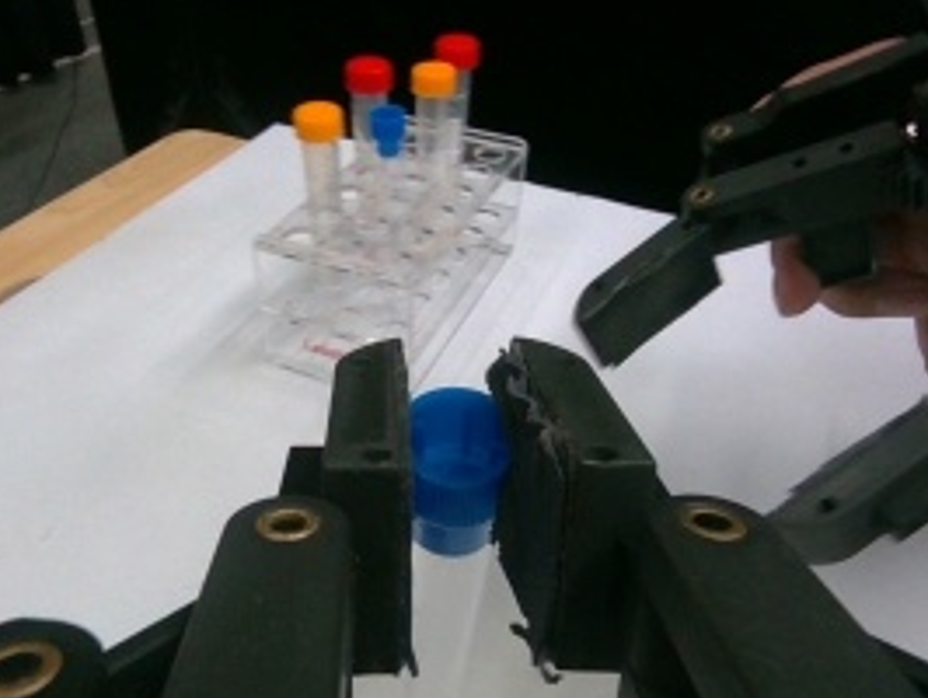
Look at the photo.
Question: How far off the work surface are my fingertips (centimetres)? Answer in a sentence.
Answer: The fingertips are 17.1 cm off the work surface.

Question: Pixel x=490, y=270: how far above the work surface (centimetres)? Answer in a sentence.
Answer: Measured up from the work surface, pixel x=490, y=270 is at 0.0 cm.

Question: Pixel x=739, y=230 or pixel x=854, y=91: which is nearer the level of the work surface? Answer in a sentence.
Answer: Of pixel x=739, y=230 and pixel x=854, y=91, pixel x=739, y=230 is lower.

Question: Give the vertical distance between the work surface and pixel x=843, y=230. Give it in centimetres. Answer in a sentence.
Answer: Relative to the work surface, the height of pixel x=843, y=230 is 15.4 cm.

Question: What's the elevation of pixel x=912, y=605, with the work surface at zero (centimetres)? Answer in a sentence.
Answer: Relative to the work surface, the height of pixel x=912, y=605 is 0.0 cm.

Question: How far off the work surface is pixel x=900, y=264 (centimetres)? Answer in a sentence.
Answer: Relative to the work surface, the height of pixel x=900, y=264 is 14.0 cm.

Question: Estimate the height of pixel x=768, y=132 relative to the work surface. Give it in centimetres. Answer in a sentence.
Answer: Pixel x=768, y=132 is 16.9 cm above the work surface.

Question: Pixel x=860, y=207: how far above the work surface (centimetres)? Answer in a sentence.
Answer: Pixel x=860, y=207 is 16.1 cm above the work surface.

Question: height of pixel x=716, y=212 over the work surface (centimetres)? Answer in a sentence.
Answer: Pixel x=716, y=212 is 15.6 cm above the work surface.

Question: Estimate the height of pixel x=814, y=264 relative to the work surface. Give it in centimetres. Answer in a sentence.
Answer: Relative to the work surface, the height of pixel x=814, y=264 is 14.1 cm.

